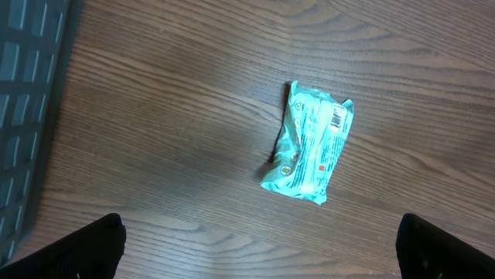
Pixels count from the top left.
how far is the grey slatted bin at (x=39, y=22) off the gripper line vertically in the hand cam Answer: up 70 mm
How far are the gripper fingertips from the teal packet at (x=317, y=117)? Answer: around 198 mm
How far does the grey slatted bin at (x=39, y=22) sit to either side of the jaws? Answer: left 159 mm
Determine if the barcode at (x=339, y=109) is positioned left of the end effector. Answer: no
How far off is the barcode at (x=339, y=109) from whoever took this picture? Answer: around 274 mm
